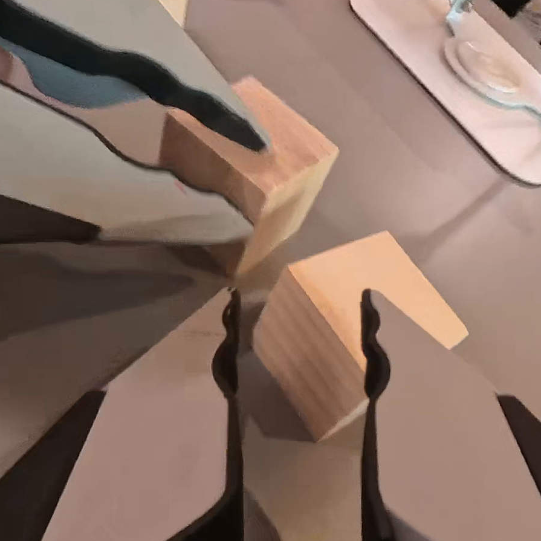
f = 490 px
Quick one: how much further out is the paler cube at (307, 362) than the spot at (213, 495)?
Just about 9.9 cm.

I need to know if the spot at (323, 75) is closer than 80 cm to the camera. (yes/no)
yes

Need depth of the spot at (178, 405) from the camera.
About 8.9 cm from the camera.

Distance of the spot at (110, 181) from the lens?
Its depth is about 13.8 cm.

does the camera sit more than 20 cm from the spot at (415, 160)
(yes/no)
yes

what is distance of the spot at (116, 89) to the camera
The spot at (116, 89) sits about 17.4 cm away.

Compute the depth of the spot at (274, 419) in camera coordinates.
Approximately 18.1 cm.

Judging from the image, how far is the spot at (274, 419) from the paler cube at (307, 362)?
3.0 cm

